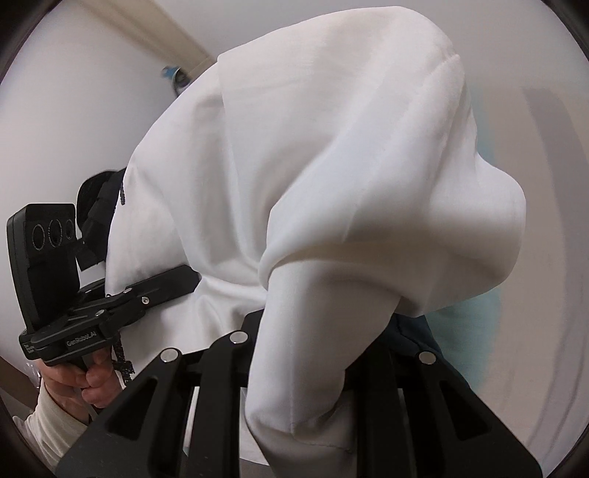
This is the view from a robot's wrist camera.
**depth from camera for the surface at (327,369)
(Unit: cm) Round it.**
around 6 centimeters

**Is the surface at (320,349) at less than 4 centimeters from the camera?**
no

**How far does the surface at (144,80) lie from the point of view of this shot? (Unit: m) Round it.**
around 0.74 meters

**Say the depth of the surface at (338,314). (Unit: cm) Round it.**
around 7 centimeters

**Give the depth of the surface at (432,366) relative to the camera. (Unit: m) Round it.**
around 0.06 meters

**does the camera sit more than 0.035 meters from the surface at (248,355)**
yes

